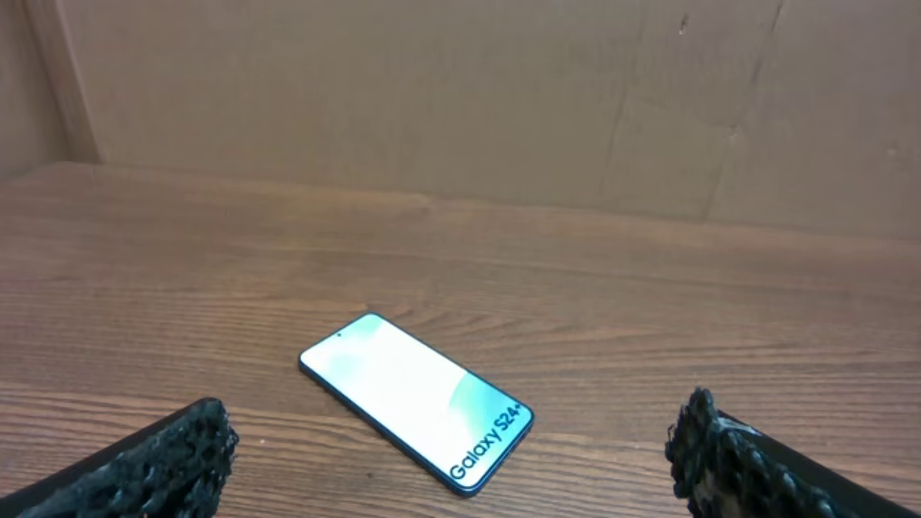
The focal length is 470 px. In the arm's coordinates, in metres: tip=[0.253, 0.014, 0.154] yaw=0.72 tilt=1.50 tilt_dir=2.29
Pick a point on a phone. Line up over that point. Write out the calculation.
Phone: at (455, 423)
Spot straight below the gripper: below the picture
Offset right in the picture: about 0.012 m
Offset up in the picture: about 0.135 m
Picture right, in the arm's axes = (cos(yaw), sin(yaw)) = (cos(0.72), sin(0.72)) = (0.752, 0.659)
Picture up, in the arm's axes = (-sin(yaw), cos(yaw)) = (-0.659, 0.752)
Move = offset right * picture right + offset up * picture up = 0.012 * (0.752, 0.659) + 0.135 * (-0.659, 0.752) = (-0.080, 0.109) m
Target = tip + move = (0.253, 0.014) + (-0.080, 0.109) = (0.173, 0.123) m
Length of the move = sqrt((-0.080)^2 + 0.109^2) = 0.135 m
Lined up before the move (within 0.02 m)? 0.135 >= 0.02, so no
